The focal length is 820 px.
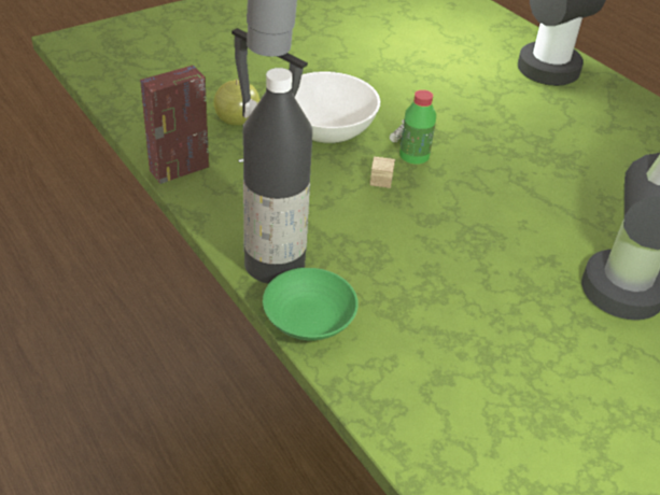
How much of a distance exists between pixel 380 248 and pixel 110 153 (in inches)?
66.24

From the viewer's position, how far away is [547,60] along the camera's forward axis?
62.44 inches

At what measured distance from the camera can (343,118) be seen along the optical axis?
1461 millimetres

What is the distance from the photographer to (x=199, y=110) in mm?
1258

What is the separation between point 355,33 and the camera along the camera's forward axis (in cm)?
170.5

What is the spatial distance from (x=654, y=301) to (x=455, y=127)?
0.49 meters

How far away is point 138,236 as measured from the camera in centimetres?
238.8

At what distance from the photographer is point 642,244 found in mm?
1068

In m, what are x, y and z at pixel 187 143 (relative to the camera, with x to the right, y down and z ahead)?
(-0.224, -0.163, 1.285)

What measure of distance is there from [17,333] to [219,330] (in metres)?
0.52

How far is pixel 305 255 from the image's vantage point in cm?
116.6

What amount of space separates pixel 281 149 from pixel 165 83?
0.30m

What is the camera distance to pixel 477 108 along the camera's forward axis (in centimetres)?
152.1

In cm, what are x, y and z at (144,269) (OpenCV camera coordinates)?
(-51.8, 6.2, 228.9)

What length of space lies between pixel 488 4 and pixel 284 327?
107.4cm

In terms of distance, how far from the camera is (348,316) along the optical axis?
1.09 meters

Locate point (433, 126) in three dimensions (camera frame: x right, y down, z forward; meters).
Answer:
(0.168, -0.197, 1.343)

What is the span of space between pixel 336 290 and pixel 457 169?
372 millimetres
